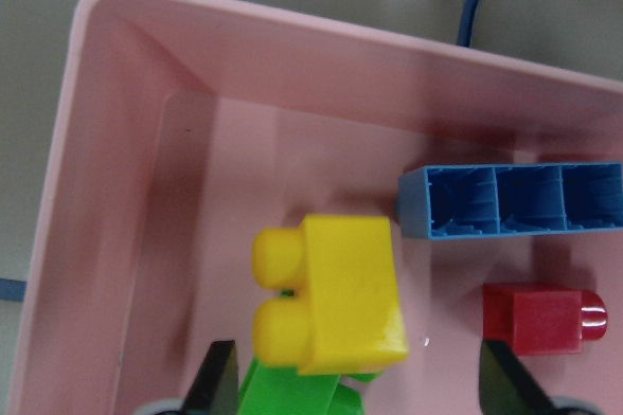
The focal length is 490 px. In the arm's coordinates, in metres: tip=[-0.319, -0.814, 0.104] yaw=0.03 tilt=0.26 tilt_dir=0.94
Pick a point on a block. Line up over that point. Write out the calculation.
Block: at (339, 325)
Going straight down, the gripper lands at: (345, 335)
Error right in the image ≈ -0.002 m
Error up in the image ≈ 0.003 m
Image right, in the arm's axes = (cos(yaw), sin(yaw)) = (cos(0.03), sin(0.03)) = (1.000, 0.030)
Image up, in the arm's axes = (-sin(yaw), cos(yaw)) = (-0.030, 1.000)
Move = error right · image right + error up · image up = -0.002 · (1.000, 0.030) + 0.003 · (-0.030, 1.000) = (-0.002, 0.003) m
Goal = tip + move = (-0.319, -0.814) + (-0.002, 0.003) = (-0.321, -0.811) m
Distance to move = √((-0.002)² + 0.003²) = 0.004 m
Lined up before moving (within 0.02 m)? 0.004 < 0.02, so yes
